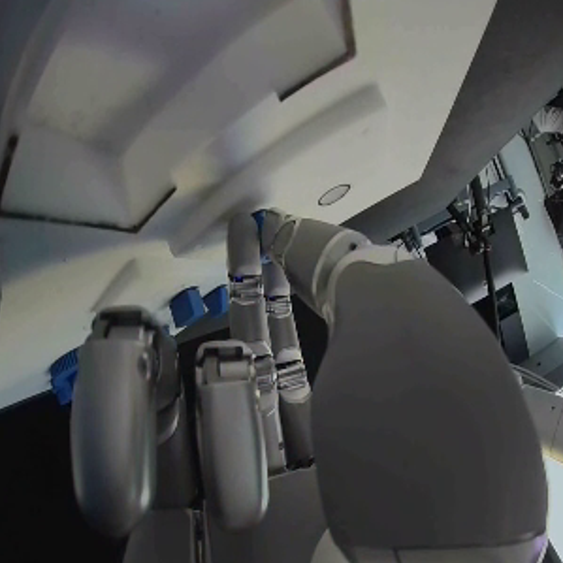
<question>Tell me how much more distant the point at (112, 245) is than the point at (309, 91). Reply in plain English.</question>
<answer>Looks like 20 mm.</answer>
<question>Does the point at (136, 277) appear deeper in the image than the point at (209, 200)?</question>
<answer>yes</answer>
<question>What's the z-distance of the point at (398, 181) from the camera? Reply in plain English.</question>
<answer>It's roughly 199 mm from the lens.</answer>
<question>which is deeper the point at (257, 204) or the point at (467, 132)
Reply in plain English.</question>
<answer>Probably the point at (467, 132).</answer>
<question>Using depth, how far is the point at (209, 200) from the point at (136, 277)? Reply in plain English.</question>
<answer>Approximately 59 mm.</answer>
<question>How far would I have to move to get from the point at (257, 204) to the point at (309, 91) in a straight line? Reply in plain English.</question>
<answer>My estimate is 52 mm.</answer>
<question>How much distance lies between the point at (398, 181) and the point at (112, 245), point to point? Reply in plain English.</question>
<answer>It comes to 206 mm.</answer>
